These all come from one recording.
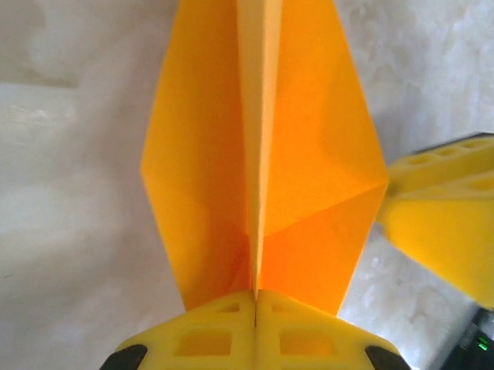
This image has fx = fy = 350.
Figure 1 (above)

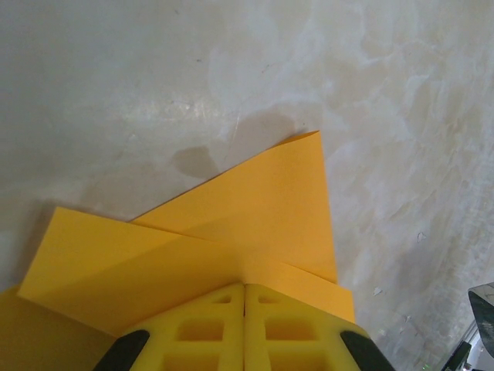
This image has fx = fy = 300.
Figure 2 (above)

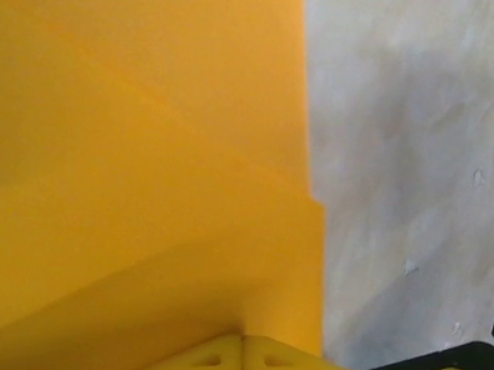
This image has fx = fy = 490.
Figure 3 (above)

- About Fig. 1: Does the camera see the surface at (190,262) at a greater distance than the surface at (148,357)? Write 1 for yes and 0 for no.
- 1
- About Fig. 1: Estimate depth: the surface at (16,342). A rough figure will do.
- Around 0.09 meters.
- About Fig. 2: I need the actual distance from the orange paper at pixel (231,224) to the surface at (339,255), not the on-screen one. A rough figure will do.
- That's roughly 0.07 meters.
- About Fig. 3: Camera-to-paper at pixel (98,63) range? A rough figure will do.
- Roughly 0.06 meters from the viewpoint.
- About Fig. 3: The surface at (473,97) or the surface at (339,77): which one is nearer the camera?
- Closer: the surface at (339,77)
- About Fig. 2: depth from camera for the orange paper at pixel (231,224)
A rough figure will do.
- It's 0.08 meters away.
